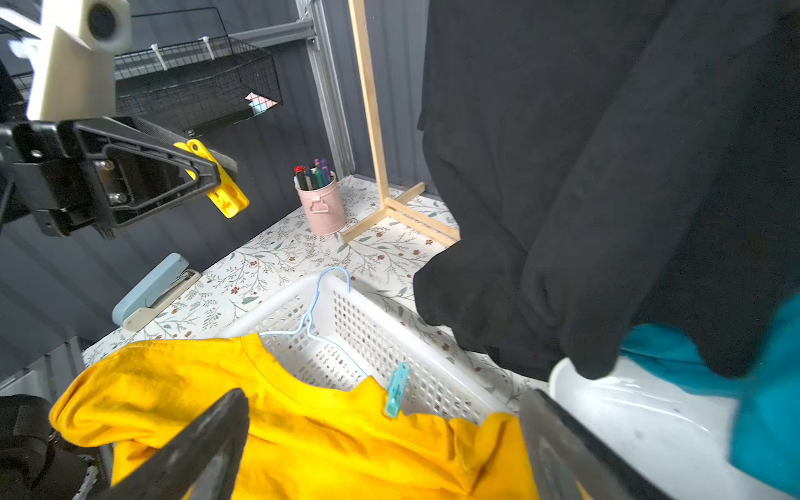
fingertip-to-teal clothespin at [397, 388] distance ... 9 inches
